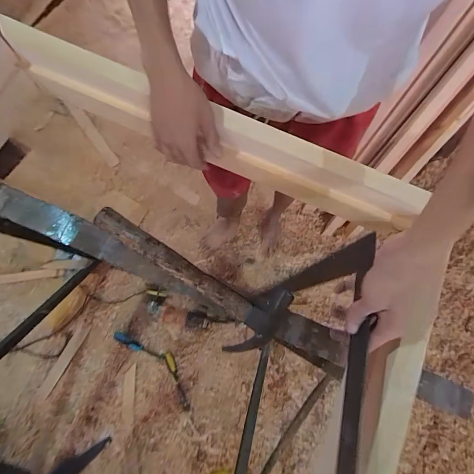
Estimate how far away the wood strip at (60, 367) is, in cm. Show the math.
Endpoints: (85, 327), (40, 398)
Physical size ≈ 34.5 cm
Size in pixels = √((85 − 40)² + (398 − 327)²) = 84 px
Focal length ≈ 300 px
Distance = focal length × physical size / size in pixels = 300 × 34.5 / 84 = 123.2 cm
